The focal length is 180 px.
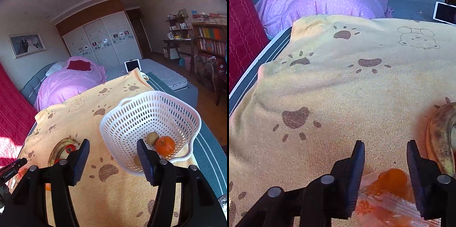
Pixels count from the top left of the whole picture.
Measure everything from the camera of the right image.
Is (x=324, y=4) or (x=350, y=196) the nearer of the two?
(x=350, y=196)

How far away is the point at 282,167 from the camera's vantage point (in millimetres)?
206

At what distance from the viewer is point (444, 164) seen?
0.159m

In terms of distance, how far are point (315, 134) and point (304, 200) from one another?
0.164 metres

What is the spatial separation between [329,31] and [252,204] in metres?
0.393

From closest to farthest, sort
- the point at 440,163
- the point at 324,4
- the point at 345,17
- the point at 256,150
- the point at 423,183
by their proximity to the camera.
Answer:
the point at 423,183 → the point at 440,163 → the point at 256,150 → the point at 345,17 → the point at 324,4

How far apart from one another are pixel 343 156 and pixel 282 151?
8.0 centimetres

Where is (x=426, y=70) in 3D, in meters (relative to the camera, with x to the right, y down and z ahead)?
(0.143, -0.075, 0.281)

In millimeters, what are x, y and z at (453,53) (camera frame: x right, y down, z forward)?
(237, -131, 321)

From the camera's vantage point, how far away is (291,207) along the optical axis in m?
0.075

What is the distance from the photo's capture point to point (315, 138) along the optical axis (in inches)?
8.99

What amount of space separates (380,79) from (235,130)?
247mm

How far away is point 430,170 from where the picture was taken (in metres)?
0.081

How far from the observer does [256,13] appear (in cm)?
87.6

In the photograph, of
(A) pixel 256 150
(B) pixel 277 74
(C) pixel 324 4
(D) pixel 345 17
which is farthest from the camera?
(C) pixel 324 4

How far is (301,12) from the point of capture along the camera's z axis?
0.912m

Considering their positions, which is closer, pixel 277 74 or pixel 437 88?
pixel 437 88

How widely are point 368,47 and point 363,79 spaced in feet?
0.379

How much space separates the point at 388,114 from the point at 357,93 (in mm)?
57

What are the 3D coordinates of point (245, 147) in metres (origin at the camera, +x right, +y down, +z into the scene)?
(-0.143, 0.050, 0.228)

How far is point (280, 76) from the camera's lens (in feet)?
1.019

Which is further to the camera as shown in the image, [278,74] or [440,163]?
[278,74]

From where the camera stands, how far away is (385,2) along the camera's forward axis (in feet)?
5.222
